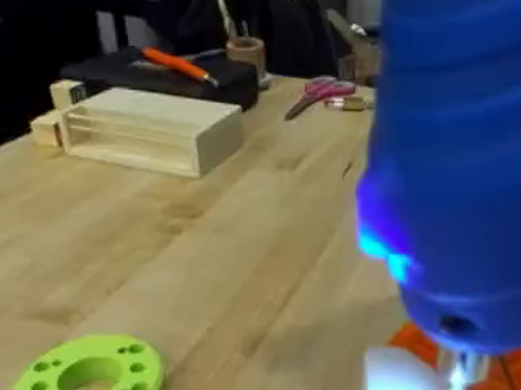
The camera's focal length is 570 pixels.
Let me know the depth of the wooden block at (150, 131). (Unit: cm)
65.4

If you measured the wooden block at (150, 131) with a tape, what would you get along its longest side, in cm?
21.0

